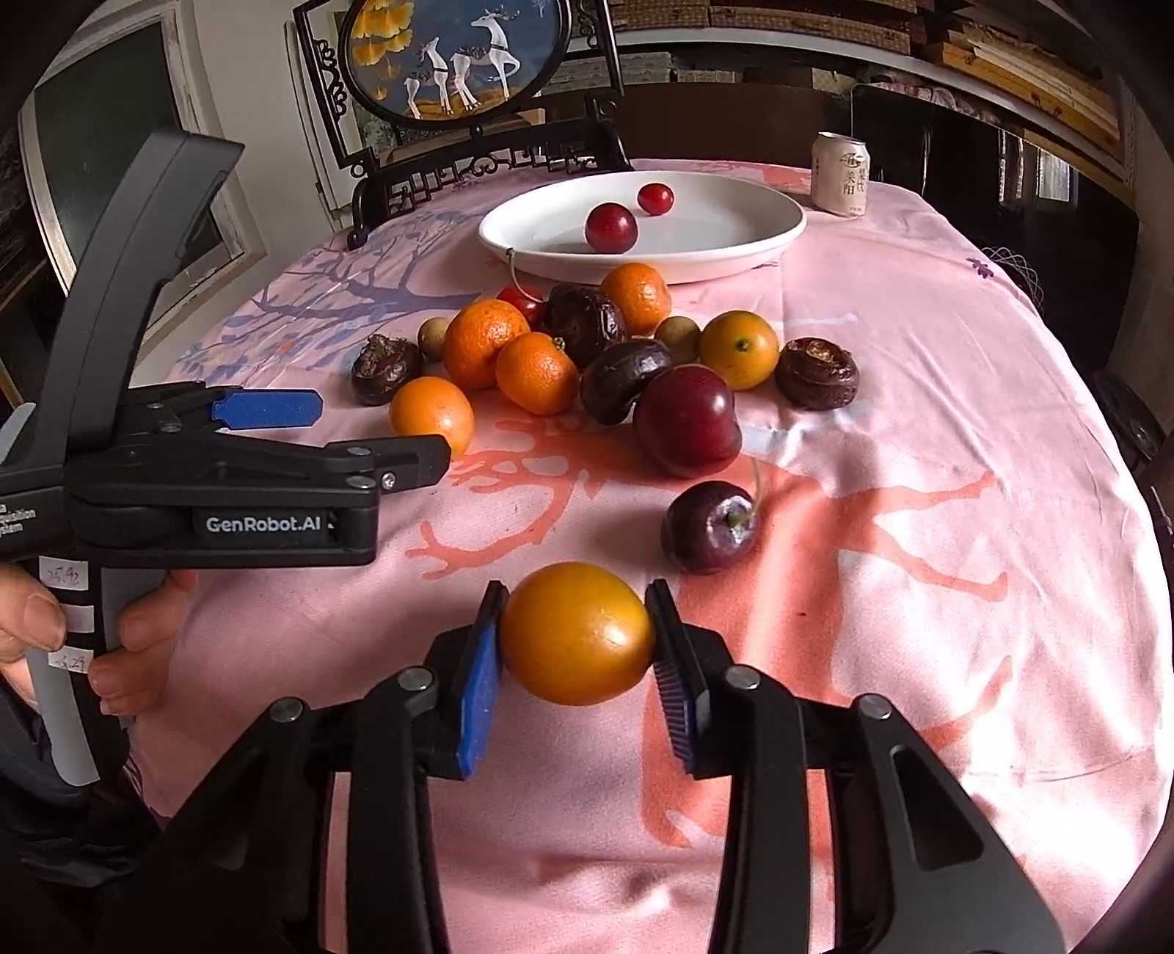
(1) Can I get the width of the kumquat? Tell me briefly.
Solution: The kumquat: about 0.036 m.
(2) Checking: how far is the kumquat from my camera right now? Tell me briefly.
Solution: Roughly 0.095 m.
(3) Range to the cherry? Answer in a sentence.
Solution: It's 0.125 m away.
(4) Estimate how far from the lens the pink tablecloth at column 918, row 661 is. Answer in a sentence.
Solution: That's 0.101 m.
